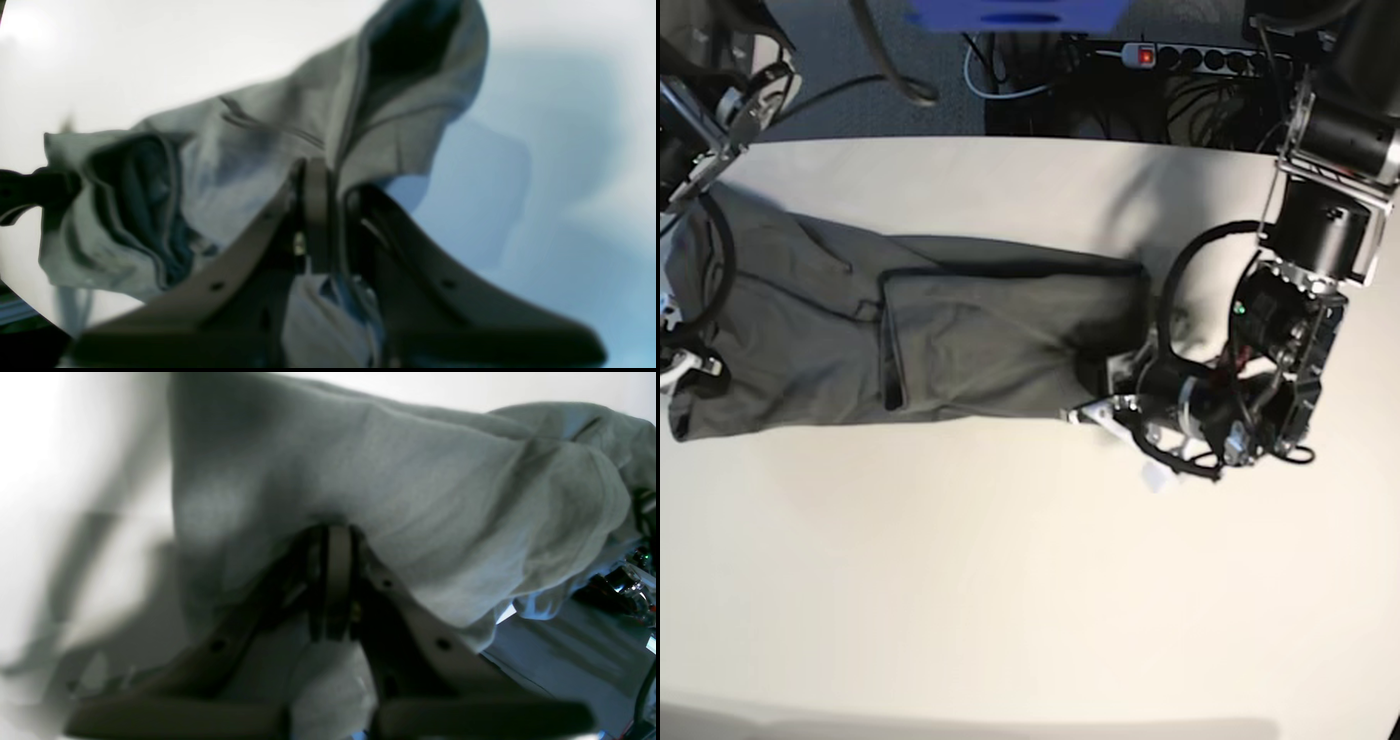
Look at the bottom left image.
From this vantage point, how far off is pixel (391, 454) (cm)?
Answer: approx. 11.0 centimeters
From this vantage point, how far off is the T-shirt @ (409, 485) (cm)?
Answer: approx. 11.7 centimeters
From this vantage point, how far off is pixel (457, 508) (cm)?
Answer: approx. 12.8 centimeters
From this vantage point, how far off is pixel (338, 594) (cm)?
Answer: approx. 9.4 centimeters
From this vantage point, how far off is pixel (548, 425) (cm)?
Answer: approx. 14.0 centimeters
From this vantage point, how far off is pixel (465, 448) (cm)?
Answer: approx. 12.2 centimeters
